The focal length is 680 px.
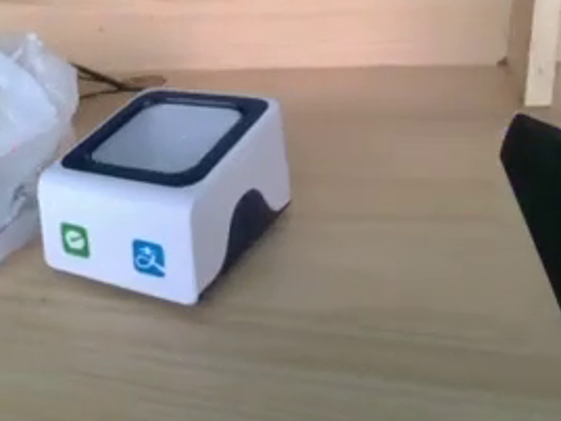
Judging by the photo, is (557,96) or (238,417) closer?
(238,417)

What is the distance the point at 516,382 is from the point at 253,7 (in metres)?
0.44

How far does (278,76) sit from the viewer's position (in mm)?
621

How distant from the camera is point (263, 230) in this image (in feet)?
1.22

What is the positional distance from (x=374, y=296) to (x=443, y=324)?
0.108ft

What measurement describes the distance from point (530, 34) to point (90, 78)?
38.4 cm

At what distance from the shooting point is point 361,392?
0.873 ft

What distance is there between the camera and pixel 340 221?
384 mm

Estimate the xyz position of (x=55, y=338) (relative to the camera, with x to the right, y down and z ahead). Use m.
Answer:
(-0.101, 0.057, 0.300)

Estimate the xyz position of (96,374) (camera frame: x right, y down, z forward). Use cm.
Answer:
(-7.6, 6.7, 27.8)

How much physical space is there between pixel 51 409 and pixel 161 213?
0.10 metres

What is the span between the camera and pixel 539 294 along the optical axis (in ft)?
1.05

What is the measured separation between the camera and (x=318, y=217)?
0.39 m

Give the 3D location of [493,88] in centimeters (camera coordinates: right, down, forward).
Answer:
(16.2, -9.5, 54.6)

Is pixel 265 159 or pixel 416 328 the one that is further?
pixel 265 159

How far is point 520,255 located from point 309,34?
0.34 m

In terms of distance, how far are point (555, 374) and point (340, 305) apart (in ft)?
0.29

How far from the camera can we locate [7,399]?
26.7 centimetres

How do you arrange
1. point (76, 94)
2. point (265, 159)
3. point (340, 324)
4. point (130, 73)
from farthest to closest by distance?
point (130, 73), point (76, 94), point (265, 159), point (340, 324)

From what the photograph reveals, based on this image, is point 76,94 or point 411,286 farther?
point 76,94

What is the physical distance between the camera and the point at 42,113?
1.593 ft

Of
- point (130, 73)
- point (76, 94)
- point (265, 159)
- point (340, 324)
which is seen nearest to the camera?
point (340, 324)

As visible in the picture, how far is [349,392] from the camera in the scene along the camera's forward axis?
0.874 ft
